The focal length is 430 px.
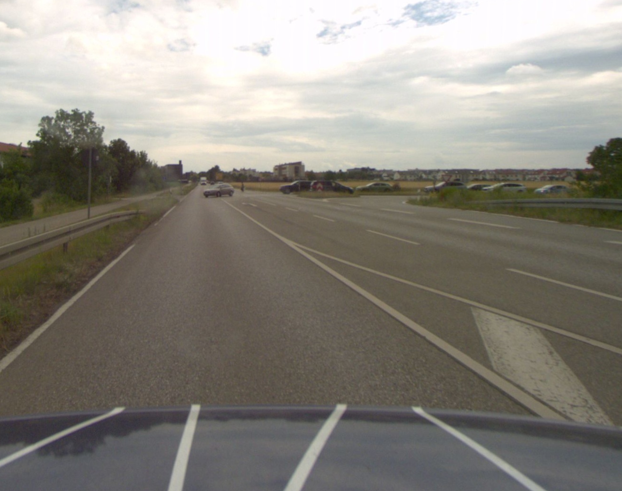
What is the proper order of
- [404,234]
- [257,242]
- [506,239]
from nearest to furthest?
[257,242] < [506,239] < [404,234]

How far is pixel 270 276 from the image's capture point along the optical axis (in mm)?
7786

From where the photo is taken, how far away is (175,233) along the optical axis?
13.9 m

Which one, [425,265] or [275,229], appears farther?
[275,229]

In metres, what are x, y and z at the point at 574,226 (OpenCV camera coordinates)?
(7.47, -0.71, 15.48)

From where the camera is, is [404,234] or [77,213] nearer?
[404,234]

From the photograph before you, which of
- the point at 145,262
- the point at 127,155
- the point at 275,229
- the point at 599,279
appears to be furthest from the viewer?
the point at 127,155

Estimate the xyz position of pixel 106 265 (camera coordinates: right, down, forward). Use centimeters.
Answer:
(-416, 46, 816)

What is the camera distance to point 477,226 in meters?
15.4

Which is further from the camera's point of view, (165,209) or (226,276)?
(165,209)

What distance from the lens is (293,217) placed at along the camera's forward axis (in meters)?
19.1

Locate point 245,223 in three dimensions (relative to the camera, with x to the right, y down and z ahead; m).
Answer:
(-2.66, -0.84, 16.99)

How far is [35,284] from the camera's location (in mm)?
5646

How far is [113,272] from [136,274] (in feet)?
1.78

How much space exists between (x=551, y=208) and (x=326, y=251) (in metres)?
10.7

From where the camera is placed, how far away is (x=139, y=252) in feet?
32.9

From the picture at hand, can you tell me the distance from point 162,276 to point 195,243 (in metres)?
4.03

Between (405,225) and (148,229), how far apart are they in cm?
888

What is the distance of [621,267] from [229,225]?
10835 millimetres

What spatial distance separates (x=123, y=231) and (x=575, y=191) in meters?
17.3

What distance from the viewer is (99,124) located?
34639 mm

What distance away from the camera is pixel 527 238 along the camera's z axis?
501 inches

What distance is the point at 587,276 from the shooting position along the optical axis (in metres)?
8.44
